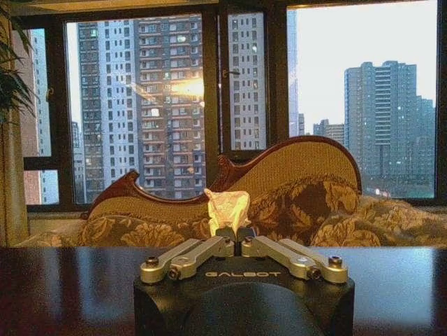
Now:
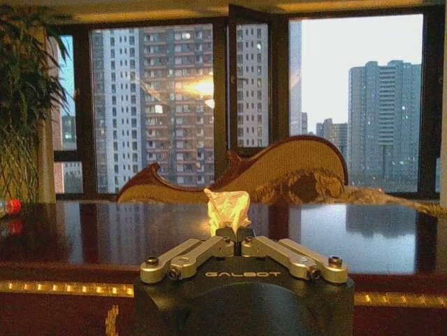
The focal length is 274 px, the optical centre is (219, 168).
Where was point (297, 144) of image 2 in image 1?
[301, 146]
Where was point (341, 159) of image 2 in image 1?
[353, 163]
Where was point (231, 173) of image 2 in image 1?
[223, 182]
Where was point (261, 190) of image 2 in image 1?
[259, 204]
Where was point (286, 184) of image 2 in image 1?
[288, 195]
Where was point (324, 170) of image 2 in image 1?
[334, 177]
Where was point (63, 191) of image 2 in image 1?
[40, 202]
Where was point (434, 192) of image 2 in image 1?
out of view
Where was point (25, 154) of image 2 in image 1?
out of view
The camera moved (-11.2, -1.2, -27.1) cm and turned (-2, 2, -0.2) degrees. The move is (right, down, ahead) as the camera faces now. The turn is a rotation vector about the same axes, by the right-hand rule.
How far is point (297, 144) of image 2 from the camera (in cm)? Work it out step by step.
Same point in image 1: (301, 146)
Lens distortion: small
With the camera's turn undone = (301, 146) rotated by (2, -2, 0.2) degrees = (291, 137)
Parallax in y = 137 - 144 = -7 px, too small to triangulate
Depth by eye ≈ 172.5 cm
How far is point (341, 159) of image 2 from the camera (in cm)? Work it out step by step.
Same point in image 1: (353, 163)
Lens distortion: small
With the camera's turn undone = (353, 163) rotated by (2, -2, 0.2) degrees = (342, 154)
Parallax in y = 154 - 159 = -5 px, too small to triangulate
Depth by eye ≈ 169.9 cm
